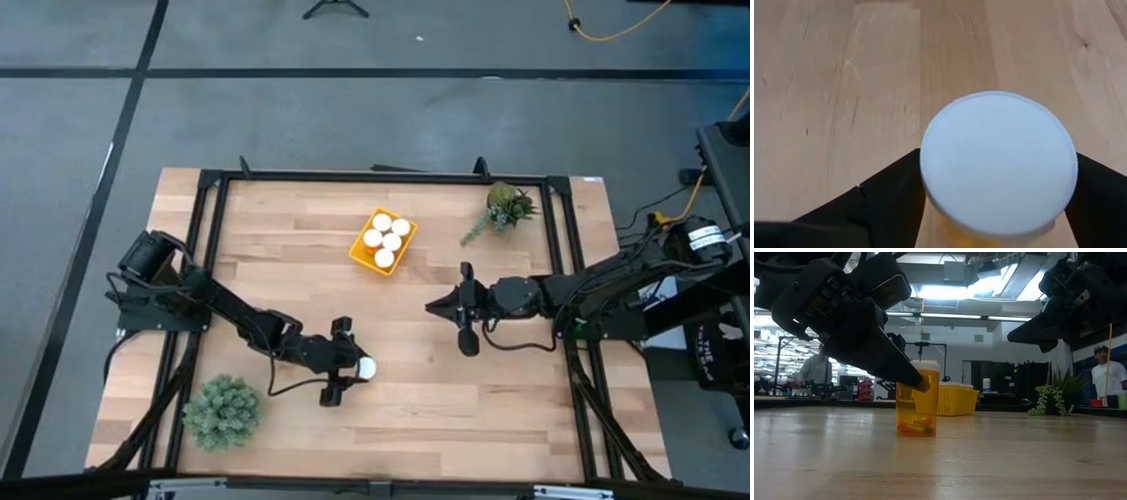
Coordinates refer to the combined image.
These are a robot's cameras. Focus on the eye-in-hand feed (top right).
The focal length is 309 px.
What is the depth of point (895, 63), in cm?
19.3
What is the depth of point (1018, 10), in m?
0.224
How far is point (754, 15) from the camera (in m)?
0.211
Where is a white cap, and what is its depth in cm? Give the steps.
Location: (998, 168)
Endpoints: (975, 93), (1024, 241)
Apparent size = √((1024 - 975)² + (241 - 93)²) = 156 px
Actual size ≈ 4.4 cm
Depth = focal length × actual size / apparent size = 309 × 4.4 / 156 = 8.7 cm
